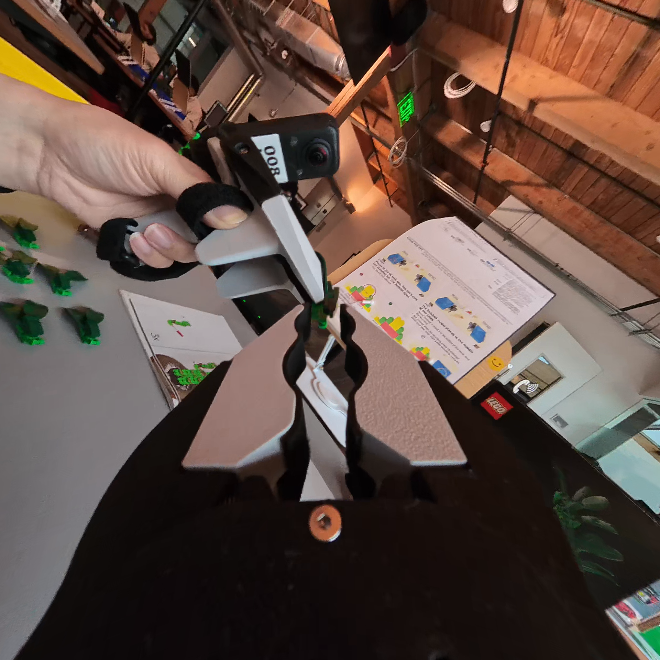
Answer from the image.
Which of the spot at (644, 165) and the spot at (470, 348) is at the front, depth-wise?
spot at (470, 348)
Does the spot at (608, 300) lie beyond 2.3m of the camera? (Y/N)
Y
Does the spot at (18, 513) appear closer to the camera than the spot at (586, 85) in this picture? (Y/N)
Y
Compute the norm of the vector from the spot at (18, 513) to the spot at (586, 85). I need it in metres. Leave out the unit.
3.97
Hey, which is nearer the camera, the spot at (470, 183) or the spot at (360, 17)?
spot at (360, 17)
How far apart, point to point, are the spot at (644, 165) and the spot at (470, 183), in metres? Leave out the unit.
2.90
